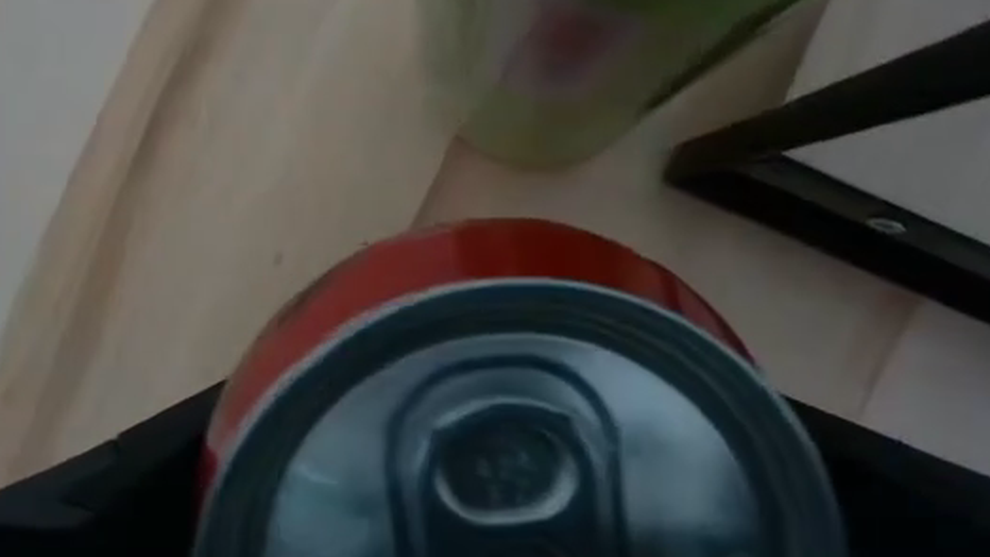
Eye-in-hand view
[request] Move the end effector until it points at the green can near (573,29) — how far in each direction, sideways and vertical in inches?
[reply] right by 0.3; up by 2.4
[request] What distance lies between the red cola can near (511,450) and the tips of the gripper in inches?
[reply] 1.9
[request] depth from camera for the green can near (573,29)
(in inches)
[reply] 3.2
